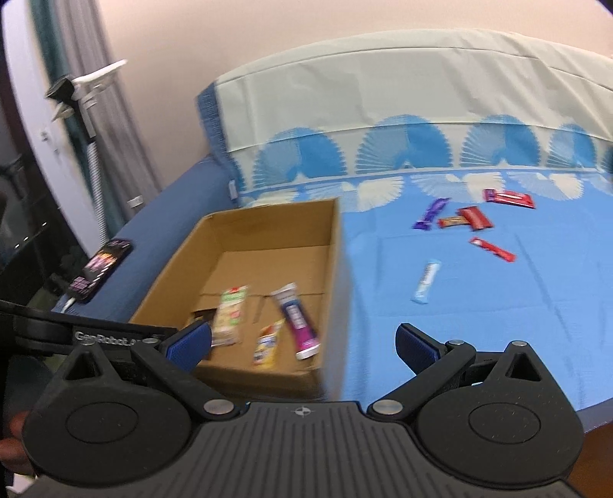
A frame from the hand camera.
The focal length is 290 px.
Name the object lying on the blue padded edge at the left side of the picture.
A smartphone
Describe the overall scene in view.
A black gripper with blue-padded fingertips is held in front of a blue surface with a patterned cloth cover behind it. An open cardboard container on the left holds a few wrapped snacks, and several more colourful wrapped items are scattered on the blue surface to the right. A phone lies on a blue padded edge at the far left, near a curtain and a stand.
What is the distance between the box seen at (333, 245) and the spot at pixel (381, 35), measured point to point? Reply in plain English.
Just about 0.629 meters.
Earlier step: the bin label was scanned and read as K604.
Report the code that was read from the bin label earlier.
The bin label was read as K604.
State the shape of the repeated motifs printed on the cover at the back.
Fan or scallop shape
